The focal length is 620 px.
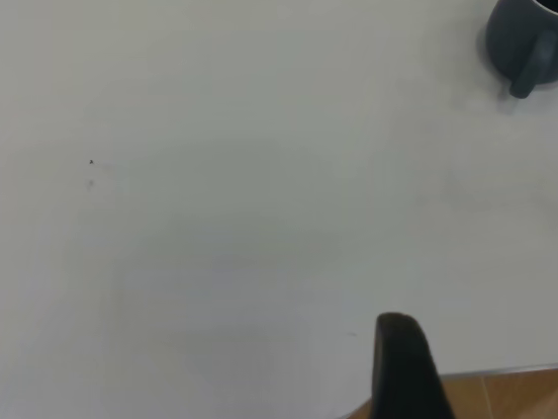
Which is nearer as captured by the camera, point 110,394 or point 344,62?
point 110,394

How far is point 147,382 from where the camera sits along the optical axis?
0.458 metres

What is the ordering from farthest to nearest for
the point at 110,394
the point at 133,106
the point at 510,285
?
the point at 133,106 > the point at 510,285 > the point at 110,394

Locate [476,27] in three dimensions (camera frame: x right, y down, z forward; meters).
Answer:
(0.194, -0.179, 0.615)

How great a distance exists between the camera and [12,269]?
0.494m

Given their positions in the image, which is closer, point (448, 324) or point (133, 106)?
point (448, 324)

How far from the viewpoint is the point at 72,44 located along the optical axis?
596 mm

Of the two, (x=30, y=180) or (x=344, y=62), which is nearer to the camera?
(x=30, y=180)

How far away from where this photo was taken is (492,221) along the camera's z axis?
0.521 meters

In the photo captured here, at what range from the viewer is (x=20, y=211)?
51.7 centimetres

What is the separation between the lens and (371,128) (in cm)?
56.0

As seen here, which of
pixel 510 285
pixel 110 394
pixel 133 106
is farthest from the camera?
pixel 133 106

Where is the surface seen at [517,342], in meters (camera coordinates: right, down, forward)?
(0.182, 0.102, 0.475)

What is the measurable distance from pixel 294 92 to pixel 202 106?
0.086 meters

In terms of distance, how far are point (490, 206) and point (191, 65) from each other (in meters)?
0.301

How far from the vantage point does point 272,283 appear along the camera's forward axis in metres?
0.493

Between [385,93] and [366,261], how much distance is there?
170 mm

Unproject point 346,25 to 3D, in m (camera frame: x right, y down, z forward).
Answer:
(0.066, -0.181, 0.613)

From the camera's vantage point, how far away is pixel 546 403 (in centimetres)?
141.4

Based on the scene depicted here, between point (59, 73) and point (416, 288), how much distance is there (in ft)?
1.234

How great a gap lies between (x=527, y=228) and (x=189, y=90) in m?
0.320

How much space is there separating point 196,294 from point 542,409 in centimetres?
119.8

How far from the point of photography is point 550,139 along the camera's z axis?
558 mm
